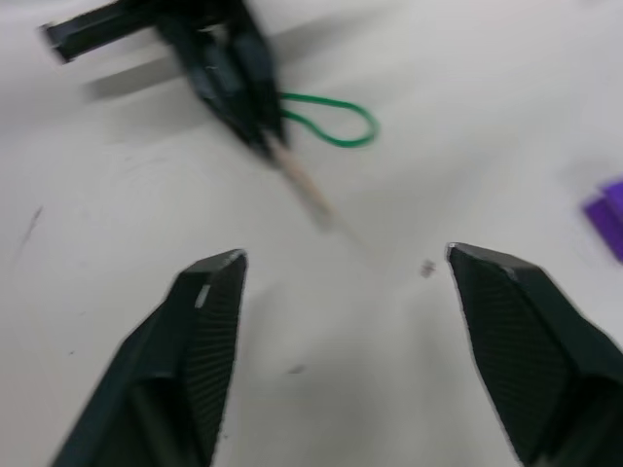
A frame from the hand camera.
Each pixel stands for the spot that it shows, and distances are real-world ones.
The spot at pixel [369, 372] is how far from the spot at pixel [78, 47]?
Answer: 17.1 cm
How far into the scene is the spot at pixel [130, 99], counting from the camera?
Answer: 17.4 cm
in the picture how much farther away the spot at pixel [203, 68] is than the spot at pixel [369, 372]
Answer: 3.0 cm
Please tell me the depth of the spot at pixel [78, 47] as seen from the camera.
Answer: 15.6 cm
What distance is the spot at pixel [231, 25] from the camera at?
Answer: 16.1 cm
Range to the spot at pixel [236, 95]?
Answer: 15.4 cm
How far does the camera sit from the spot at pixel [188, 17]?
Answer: 15.5 cm
